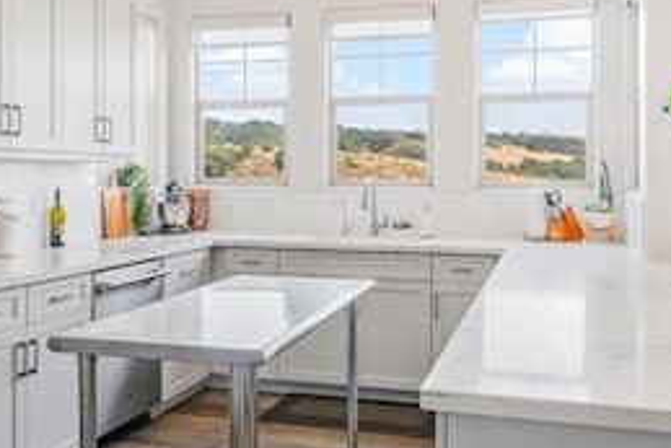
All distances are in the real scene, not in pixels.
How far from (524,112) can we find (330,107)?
1250 mm

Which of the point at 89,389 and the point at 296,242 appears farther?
the point at 296,242

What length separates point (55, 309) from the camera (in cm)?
320

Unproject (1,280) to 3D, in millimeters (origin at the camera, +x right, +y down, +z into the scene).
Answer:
(-1228, 202, 2857)

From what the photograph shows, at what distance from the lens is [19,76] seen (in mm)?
3401

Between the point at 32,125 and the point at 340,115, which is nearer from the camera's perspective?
the point at 32,125

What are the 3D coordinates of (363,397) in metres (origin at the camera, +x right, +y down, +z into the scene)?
(0.17, 0.99, 4.43)

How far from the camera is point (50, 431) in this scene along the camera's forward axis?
10.5 feet

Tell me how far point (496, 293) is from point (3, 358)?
1.84 metres

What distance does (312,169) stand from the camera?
499cm

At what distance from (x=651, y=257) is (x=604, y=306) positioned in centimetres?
130

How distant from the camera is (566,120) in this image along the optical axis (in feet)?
15.0

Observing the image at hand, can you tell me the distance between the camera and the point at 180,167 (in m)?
5.25

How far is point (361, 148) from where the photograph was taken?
4.94 meters

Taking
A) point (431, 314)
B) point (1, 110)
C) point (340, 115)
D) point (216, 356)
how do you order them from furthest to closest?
point (340, 115), point (431, 314), point (1, 110), point (216, 356)

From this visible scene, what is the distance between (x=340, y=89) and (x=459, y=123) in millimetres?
826

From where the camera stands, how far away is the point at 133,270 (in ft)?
12.2

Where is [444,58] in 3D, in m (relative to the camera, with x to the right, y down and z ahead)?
(0.69, -1.05, 4.68)

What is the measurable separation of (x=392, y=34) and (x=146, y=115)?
1678 millimetres

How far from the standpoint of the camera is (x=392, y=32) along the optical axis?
189 inches

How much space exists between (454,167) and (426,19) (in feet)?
3.12

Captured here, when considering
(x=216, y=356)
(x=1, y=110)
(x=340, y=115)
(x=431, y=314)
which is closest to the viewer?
(x=216, y=356)
